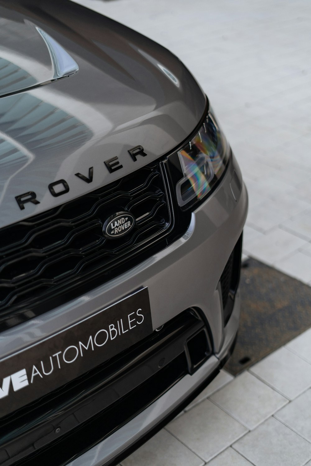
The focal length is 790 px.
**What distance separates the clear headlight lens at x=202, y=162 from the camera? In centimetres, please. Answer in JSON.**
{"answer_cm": 268}

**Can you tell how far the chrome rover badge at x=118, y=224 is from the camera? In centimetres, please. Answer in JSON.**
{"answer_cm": 244}

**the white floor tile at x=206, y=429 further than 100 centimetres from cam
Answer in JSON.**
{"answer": true}

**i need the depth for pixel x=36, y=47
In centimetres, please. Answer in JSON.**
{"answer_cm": 272}

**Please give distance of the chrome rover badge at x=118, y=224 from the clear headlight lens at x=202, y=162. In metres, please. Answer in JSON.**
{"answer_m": 0.43}

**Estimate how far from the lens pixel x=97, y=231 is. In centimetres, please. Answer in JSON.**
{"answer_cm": 241}

